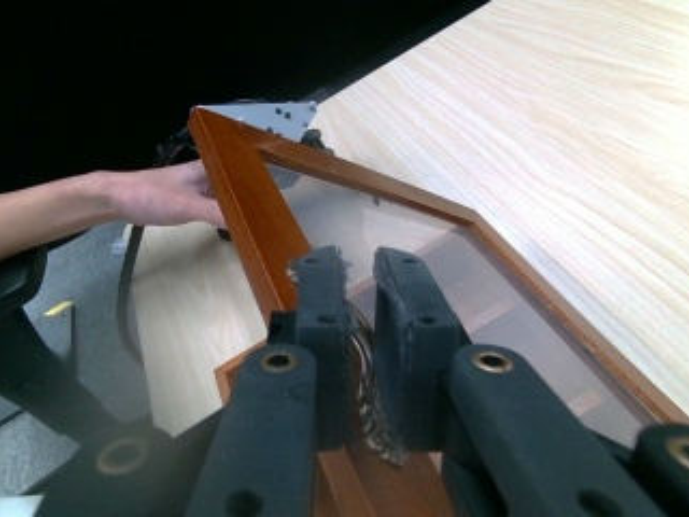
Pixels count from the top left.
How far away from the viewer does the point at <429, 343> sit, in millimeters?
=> Approximately 80mm.
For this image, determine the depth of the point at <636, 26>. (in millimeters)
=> Approximately 454mm.
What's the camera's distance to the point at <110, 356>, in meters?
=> Approximately 1.402m.
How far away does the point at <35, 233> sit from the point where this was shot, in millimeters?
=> Approximately 384mm.
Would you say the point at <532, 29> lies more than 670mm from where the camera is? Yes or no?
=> No.
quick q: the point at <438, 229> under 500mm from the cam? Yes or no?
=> Yes.
